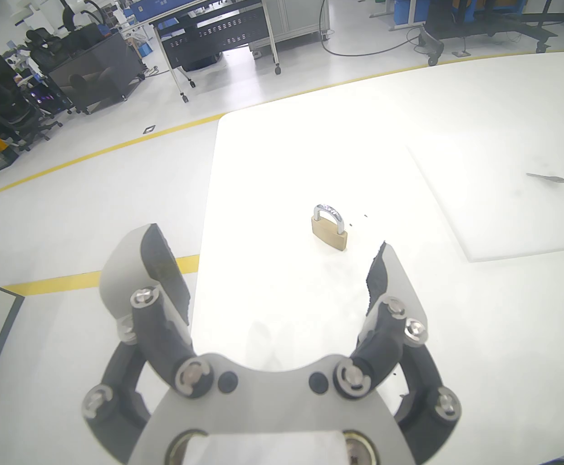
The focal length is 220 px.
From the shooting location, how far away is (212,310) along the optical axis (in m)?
0.251

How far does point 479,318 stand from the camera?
199 mm

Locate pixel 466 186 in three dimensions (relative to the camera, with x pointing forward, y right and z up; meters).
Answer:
(0.275, 0.237, 0.059)

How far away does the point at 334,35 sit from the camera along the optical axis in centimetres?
263.8

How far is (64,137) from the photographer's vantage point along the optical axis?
2.952 meters

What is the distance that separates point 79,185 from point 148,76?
2.866 meters

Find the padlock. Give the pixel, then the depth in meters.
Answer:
(330, 231), 0.250 meters

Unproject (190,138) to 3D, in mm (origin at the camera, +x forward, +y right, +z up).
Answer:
(1992, -858, 880)

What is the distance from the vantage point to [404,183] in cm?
29.8

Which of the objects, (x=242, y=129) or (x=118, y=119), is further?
(x=118, y=119)

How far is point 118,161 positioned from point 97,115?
1.981 metres

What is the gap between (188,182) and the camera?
5.363ft

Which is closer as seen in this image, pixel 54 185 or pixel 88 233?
pixel 88 233

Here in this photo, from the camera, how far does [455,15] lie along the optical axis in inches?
66.38

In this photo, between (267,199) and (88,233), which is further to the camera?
(88,233)

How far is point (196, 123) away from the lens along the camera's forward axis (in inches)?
83.75

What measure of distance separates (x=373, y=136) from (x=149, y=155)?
225.4cm

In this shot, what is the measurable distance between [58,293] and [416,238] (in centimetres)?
197.3
